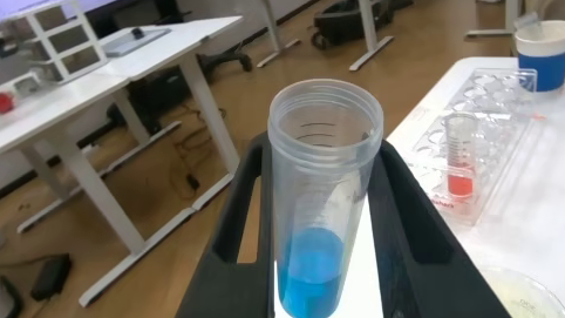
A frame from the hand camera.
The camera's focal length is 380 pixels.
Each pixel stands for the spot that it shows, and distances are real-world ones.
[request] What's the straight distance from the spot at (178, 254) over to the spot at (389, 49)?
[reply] 205.2 cm
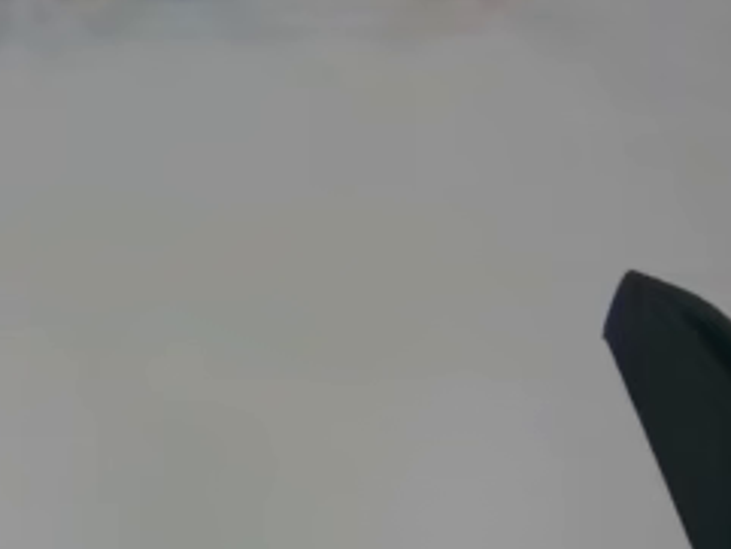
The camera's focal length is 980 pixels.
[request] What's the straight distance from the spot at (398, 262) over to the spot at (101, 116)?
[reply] 14.9 cm
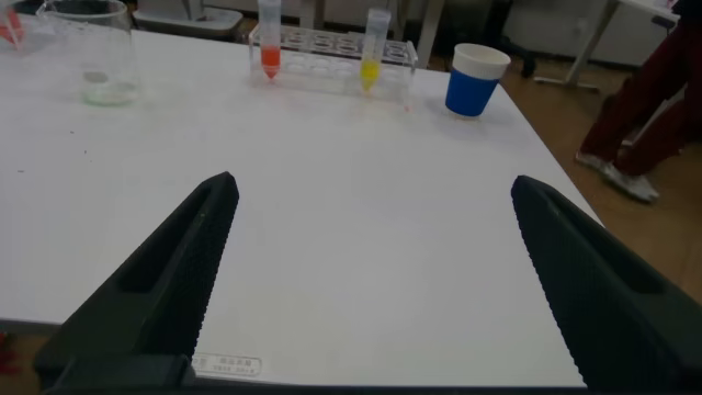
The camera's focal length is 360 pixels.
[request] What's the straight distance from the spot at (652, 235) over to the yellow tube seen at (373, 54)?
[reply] 170.4 cm
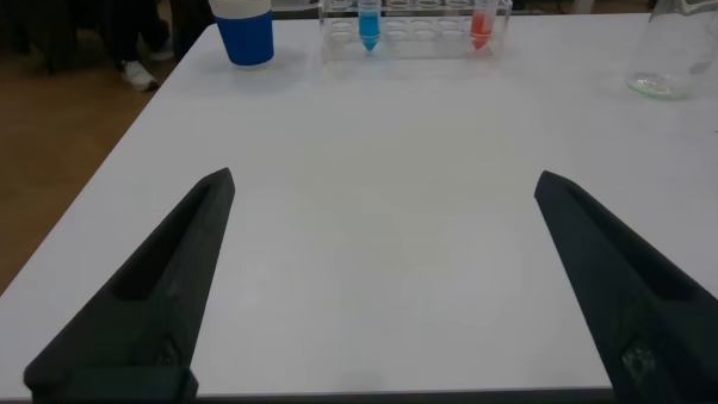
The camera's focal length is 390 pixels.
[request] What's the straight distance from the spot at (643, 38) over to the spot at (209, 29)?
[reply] 58.9 cm
